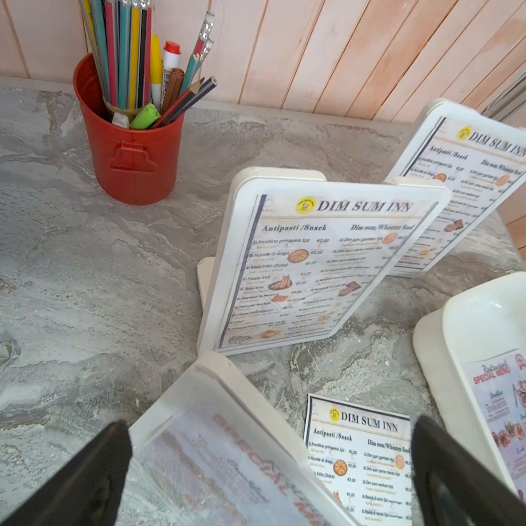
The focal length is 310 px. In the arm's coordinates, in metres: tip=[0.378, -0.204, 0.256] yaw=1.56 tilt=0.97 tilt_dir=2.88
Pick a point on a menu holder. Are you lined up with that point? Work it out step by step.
Menu holder: pixel (242, 386)
Where the gripper would land if lowered straight down: (241, 428)
Gap right in the image ≈ -0.001 m
Gap up in the image ≈ 0.014 m
Image right, in the arm's axes = (cos(yaw), sin(yaw)) = (cos(1.56), sin(1.56)) = (0.011, 1.000)
Image up, in the arm's axes = (-sin(yaw), cos(yaw)) = (-1.000, 0.011)
Move = gap right · image right + gap up · image up = -0.001 · (0.011, 1.000) + 0.014 · (-1.000, 0.011) = (-0.014, -0.001) m
Goal = tip + move = (0.378, -0.204) + (-0.014, -0.001) = (0.364, -0.205) m
Length of the move = √((-0.014)² + (-0.001)²) = 0.014 m
Lined up (within 0.02 m)? 0.014 < 0.02, so yes
